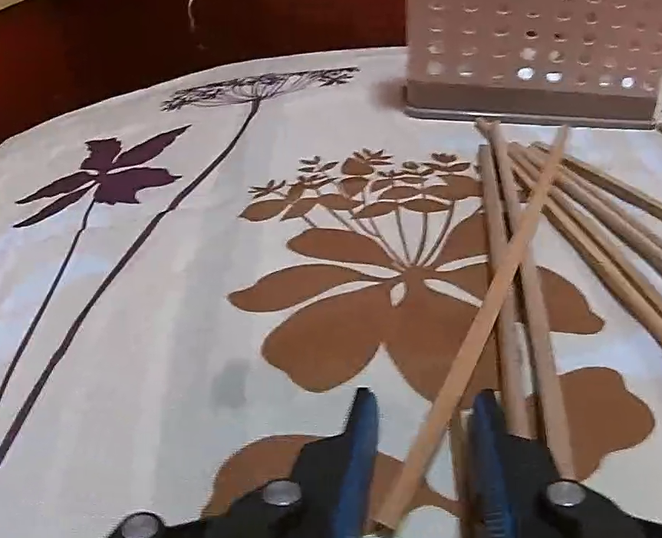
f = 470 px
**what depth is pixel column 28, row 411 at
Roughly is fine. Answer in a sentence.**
That's 0.14 meters.

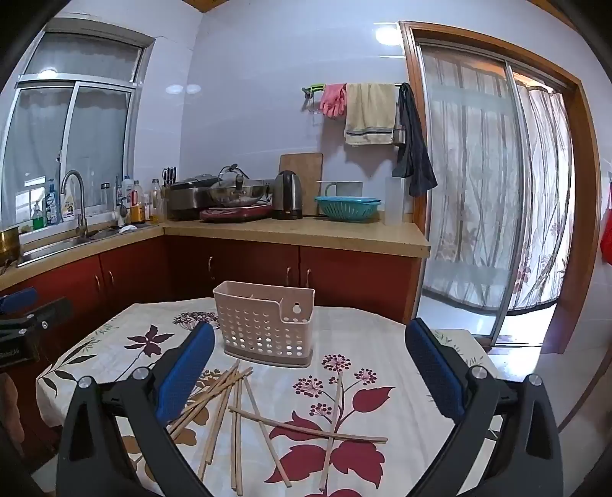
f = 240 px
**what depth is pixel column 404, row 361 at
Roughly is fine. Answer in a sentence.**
That's 0.42 meters.

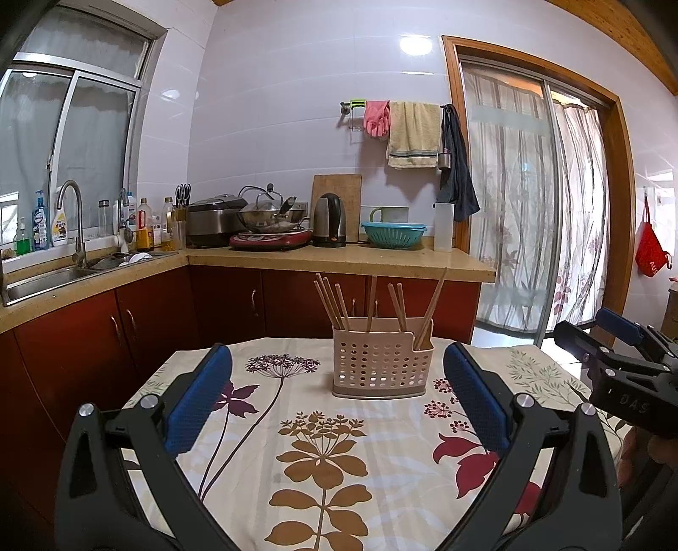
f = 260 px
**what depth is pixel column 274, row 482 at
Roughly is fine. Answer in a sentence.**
That's 0.26 meters.

